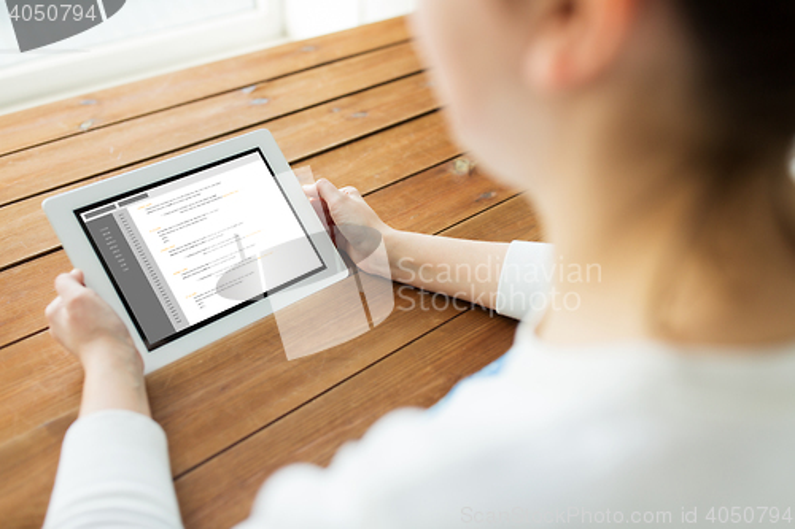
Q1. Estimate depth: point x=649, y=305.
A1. about 44.4 cm

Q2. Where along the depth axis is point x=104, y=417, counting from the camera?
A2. about 64.0 cm

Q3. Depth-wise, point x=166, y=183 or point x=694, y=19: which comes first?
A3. point x=694, y=19

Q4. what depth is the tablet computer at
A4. about 73.0 cm

